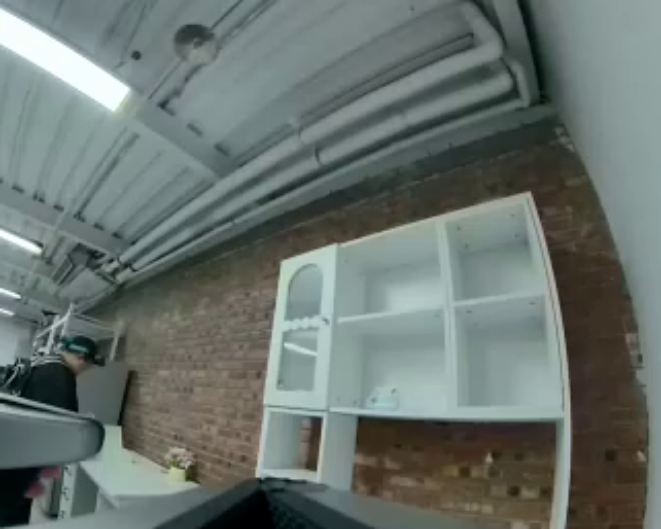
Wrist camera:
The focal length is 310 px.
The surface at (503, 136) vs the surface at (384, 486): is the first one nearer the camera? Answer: No
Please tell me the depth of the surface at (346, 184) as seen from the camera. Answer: About 6.2 ft
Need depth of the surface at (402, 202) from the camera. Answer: About 5.3 ft
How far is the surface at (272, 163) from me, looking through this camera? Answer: About 5.5 ft
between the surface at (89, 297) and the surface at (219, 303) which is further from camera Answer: The surface at (89, 297)
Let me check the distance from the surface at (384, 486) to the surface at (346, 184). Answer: About 5.2 ft
